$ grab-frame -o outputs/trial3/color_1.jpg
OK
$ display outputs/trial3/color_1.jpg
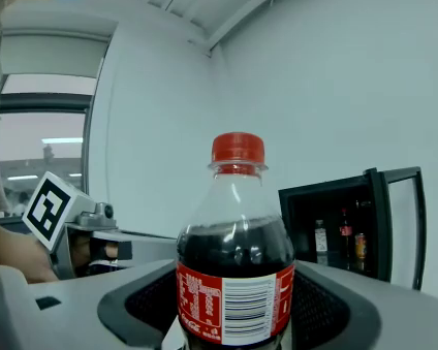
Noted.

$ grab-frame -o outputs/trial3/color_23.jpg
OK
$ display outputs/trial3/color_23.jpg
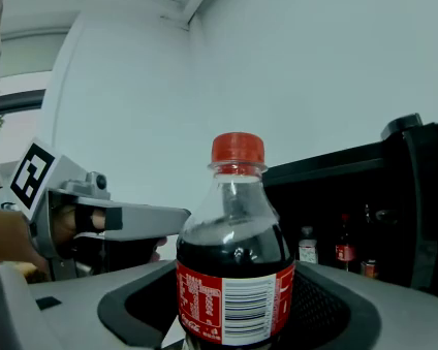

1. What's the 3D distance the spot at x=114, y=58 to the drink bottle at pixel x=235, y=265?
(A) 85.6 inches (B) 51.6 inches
(B)
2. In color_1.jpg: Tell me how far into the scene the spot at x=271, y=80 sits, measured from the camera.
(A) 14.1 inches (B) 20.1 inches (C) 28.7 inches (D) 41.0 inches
(D)
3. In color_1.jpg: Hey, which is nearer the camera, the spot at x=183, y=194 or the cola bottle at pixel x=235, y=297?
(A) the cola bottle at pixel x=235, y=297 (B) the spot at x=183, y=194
(A)
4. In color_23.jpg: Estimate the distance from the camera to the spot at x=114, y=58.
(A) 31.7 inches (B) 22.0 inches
(A)
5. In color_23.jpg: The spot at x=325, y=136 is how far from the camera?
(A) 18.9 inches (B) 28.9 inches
(A)
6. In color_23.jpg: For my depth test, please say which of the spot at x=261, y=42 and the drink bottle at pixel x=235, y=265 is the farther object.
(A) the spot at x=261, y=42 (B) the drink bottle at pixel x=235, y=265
(A)
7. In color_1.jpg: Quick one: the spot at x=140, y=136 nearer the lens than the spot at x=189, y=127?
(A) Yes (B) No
(A)
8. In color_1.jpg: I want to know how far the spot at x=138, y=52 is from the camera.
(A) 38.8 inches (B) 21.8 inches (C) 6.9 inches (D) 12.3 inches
(A)
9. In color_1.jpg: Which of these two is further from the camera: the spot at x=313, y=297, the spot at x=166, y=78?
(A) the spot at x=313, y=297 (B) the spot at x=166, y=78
(B)
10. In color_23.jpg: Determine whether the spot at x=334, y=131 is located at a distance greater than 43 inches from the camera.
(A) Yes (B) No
(B)
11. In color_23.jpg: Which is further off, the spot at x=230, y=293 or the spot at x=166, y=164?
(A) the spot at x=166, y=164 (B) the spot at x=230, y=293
(A)
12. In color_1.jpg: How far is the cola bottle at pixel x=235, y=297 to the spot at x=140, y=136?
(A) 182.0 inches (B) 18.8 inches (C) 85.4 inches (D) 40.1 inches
(D)
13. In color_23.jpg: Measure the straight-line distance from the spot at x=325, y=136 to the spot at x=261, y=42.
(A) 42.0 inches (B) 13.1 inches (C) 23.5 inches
(C)
